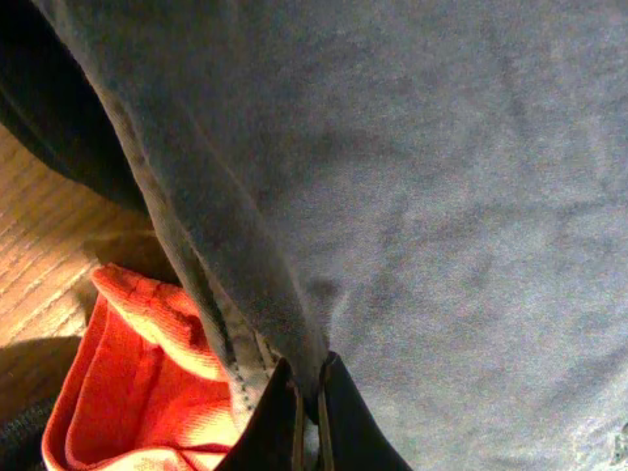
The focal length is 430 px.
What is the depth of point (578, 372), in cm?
13.2
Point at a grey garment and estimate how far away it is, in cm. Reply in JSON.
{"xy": [440, 164], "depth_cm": 10.9}
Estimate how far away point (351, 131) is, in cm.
10.4
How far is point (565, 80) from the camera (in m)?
0.11
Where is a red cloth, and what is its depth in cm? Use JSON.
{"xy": [141, 418], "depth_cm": 10.7}
